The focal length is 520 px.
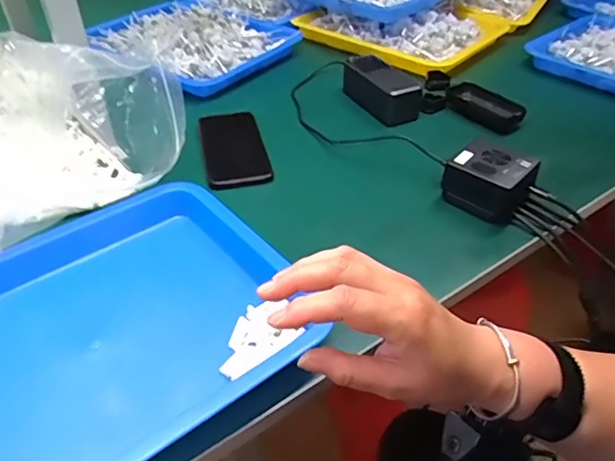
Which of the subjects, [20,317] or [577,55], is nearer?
[20,317]

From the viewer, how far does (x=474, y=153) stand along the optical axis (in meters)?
0.56

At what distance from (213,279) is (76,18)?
322 millimetres

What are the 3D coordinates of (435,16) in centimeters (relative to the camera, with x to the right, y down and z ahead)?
(22.2, -37.1, 90.2)

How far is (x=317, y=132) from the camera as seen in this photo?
2.253 ft

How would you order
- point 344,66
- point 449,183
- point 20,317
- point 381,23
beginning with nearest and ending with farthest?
1. point 20,317
2. point 449,183
3. point 344,66
4. point 381,23

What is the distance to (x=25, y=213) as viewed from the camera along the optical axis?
0.55 meters

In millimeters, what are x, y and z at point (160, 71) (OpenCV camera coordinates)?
(-161, -173, 567)

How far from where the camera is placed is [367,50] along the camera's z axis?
86.2 centimetres

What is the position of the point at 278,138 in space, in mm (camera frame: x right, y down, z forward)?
(-38, -120, 683)

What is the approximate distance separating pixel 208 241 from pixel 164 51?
427mm

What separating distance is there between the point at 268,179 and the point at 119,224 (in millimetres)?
175

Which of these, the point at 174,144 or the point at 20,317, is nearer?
the point at 20,317

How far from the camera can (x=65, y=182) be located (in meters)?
0.59

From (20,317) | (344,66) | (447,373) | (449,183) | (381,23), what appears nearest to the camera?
(447,373)

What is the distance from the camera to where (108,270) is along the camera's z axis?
1.679 feet

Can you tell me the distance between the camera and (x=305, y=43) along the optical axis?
97.6 cm

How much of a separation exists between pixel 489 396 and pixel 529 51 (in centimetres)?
65.5

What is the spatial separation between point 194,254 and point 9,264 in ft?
0.57

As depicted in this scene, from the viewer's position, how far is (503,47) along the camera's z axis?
87.6 centimetres

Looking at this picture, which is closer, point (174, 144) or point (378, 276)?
point (378, 276)

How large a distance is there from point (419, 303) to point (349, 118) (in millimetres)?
462

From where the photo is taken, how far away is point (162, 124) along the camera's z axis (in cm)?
57.8
